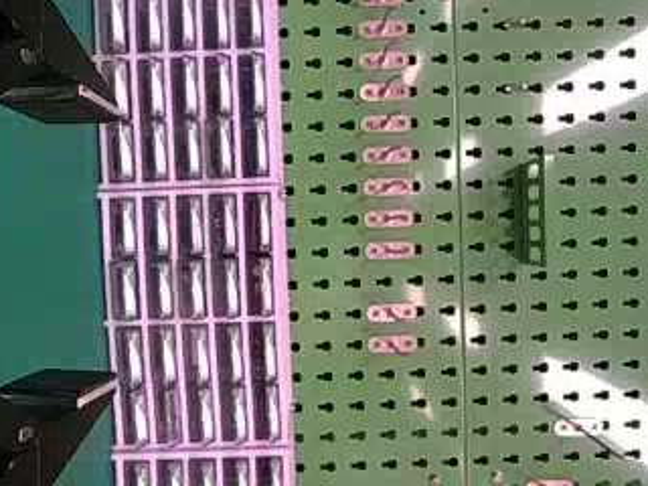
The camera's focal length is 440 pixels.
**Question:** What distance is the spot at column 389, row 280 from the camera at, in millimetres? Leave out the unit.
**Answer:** 718

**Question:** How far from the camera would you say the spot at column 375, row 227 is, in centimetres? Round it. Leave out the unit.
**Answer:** 70

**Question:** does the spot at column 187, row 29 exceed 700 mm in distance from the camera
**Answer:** no

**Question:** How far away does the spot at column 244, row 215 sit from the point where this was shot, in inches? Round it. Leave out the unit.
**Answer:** 21

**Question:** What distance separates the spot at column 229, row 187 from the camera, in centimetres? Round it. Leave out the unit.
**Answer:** 54

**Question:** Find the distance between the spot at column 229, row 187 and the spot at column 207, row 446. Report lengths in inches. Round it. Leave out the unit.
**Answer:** 13

